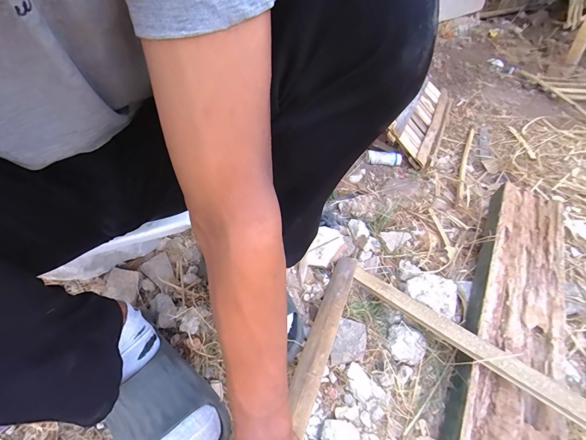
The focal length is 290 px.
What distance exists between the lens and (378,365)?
1.350ft

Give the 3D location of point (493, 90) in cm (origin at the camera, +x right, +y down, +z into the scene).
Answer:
(86.9, -56.1, 123.8)

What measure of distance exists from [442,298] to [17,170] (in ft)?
1.783

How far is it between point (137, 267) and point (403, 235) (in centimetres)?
51.7

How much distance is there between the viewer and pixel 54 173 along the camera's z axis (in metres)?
0.270

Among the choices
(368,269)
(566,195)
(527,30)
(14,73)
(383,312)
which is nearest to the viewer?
(14,73)

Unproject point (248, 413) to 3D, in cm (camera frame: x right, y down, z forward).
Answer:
(-3.9, 17.1, 25.4)

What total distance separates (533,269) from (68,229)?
667mm

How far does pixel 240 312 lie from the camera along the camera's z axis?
220 millimetres

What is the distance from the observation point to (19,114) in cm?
20.0

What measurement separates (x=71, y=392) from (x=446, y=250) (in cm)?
57.7

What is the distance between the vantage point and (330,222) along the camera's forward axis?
1.851 ft

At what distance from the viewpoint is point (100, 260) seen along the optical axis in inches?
18.65

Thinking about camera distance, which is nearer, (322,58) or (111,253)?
(322,58)

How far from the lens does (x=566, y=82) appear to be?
1208 mm

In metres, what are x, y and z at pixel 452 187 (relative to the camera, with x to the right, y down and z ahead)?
(0.400, -0.080, 0.714)

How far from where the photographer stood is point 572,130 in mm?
933

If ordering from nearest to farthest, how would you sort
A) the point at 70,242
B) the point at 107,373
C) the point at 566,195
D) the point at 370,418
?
the point at 107,373 → the point at 70,242 → the point at 370,418 → the point at 566,195

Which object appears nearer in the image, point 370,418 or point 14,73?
point 14,73

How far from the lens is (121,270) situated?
509mm

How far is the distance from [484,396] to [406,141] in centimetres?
59.4

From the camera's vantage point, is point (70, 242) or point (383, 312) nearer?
point (70, 242)

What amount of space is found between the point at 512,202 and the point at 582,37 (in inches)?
55.82
